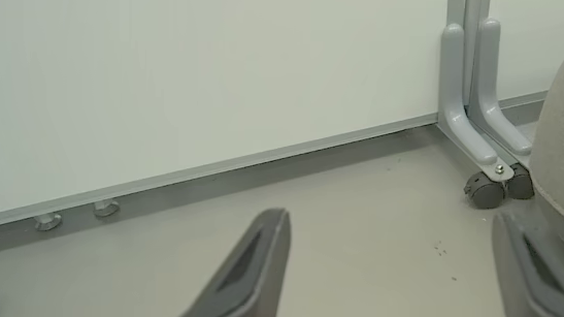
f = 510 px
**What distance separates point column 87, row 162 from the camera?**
0.776 m

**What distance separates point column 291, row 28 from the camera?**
0.740 m

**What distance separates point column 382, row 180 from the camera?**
0.849 m

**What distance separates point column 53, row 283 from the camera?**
0.765 m

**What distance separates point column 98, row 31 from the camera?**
0.689 m

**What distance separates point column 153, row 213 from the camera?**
0.866 m

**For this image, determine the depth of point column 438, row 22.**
0.783 m

